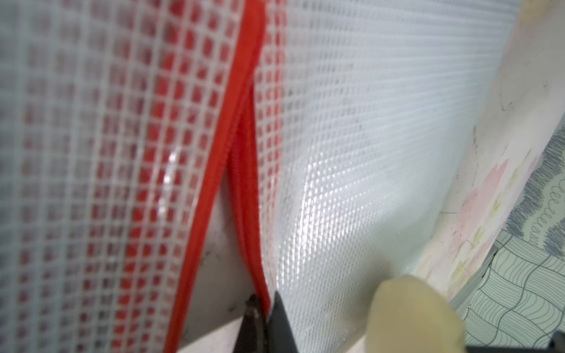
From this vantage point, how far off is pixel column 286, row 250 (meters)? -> 0.094 metres
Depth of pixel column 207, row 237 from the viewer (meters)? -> 0.068 metres
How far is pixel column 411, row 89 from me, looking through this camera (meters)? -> 0.093 metres
